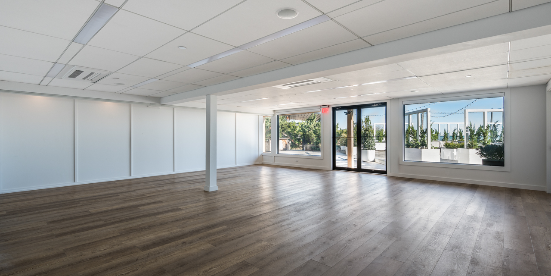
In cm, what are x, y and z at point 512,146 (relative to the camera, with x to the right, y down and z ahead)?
(621, 22, 680)

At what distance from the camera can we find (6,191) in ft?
21.1

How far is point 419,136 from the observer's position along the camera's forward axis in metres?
8.44

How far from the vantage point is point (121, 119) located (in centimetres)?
828

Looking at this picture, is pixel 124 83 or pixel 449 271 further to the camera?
pixel 124 83

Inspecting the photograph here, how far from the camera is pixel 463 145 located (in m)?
7.69

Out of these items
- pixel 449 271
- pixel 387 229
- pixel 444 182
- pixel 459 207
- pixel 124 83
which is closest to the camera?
pixel 449 271

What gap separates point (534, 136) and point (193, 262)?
8.40m

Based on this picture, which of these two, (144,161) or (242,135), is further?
(242,135)

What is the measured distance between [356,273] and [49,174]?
824cm

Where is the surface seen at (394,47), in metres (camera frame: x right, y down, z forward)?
(1.60, -1.22, 3.48)

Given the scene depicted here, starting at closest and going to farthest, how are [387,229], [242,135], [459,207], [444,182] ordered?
[387,229], [459,207], [444,182], [242,135]

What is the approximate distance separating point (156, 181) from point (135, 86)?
2965 mm

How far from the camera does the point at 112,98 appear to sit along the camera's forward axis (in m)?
7.64

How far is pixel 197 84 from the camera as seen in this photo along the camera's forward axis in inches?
250

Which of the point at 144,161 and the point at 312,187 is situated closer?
the point at 312,187

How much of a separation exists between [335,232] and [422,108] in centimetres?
660

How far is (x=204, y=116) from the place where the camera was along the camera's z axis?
10.5m

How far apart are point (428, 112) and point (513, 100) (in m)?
2.03

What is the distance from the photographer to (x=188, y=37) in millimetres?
3377

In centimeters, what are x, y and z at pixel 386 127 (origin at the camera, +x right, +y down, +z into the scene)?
(392, -37, 914)

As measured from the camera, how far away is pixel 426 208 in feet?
15.9

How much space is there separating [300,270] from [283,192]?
12.2ft
